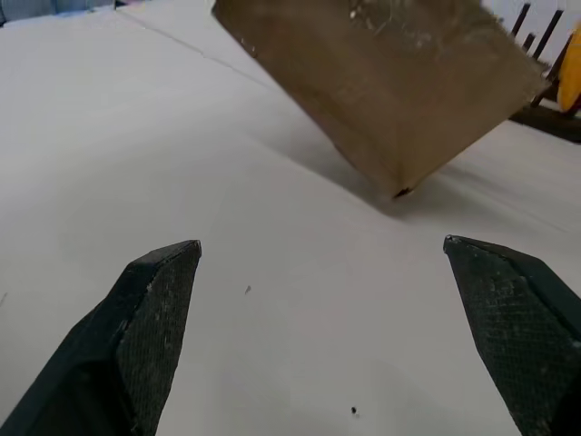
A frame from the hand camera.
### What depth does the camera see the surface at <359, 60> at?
25.0 cm.

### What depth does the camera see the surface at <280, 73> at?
27.1 cm.

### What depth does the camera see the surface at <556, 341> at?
6.1 cm.

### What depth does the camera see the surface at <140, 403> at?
6.5 cm.

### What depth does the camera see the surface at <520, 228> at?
28.6 cm.

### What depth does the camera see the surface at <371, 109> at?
25.9 cm.

